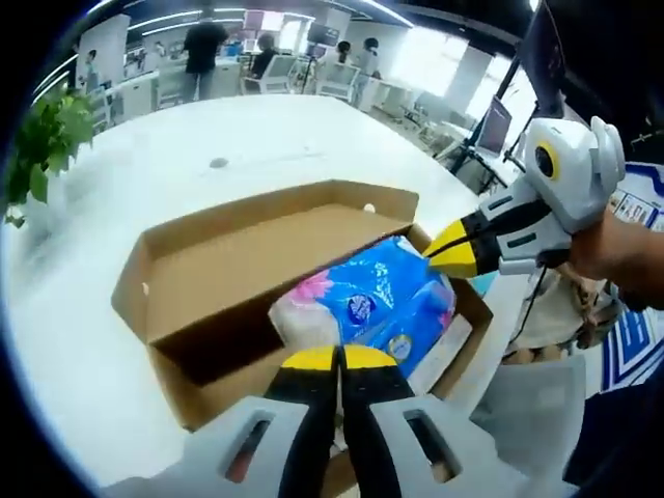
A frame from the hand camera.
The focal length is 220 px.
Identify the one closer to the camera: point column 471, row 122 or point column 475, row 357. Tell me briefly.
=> Point column 475, row 357, by the look of it.
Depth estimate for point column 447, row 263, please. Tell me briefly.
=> Roughly 0.159 meters from the viewpoint.
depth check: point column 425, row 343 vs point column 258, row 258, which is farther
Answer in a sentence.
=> My answer is point column 258, row 258.
